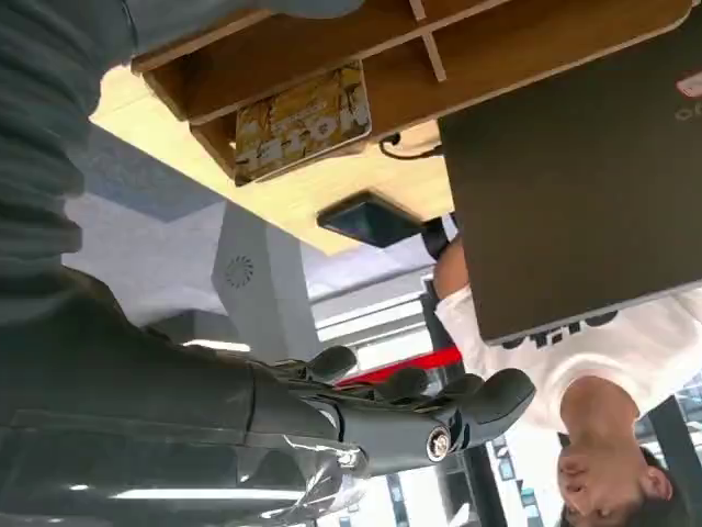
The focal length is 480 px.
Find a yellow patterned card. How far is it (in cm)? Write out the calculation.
Position in the image: (307, 120)
Opposite edges: (236, 151), (365, 95)
Size in the image = √((365 − 236)² + (151 − 95)²) = 141 px
Physical size ≈ 5.4 cm
Distance from the camera = focal length × physical size / size in the image = 480 × 5.4 / 141 = 18.4 cm
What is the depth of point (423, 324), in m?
3.90
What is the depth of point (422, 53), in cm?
19.9
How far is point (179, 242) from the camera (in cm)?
220.6
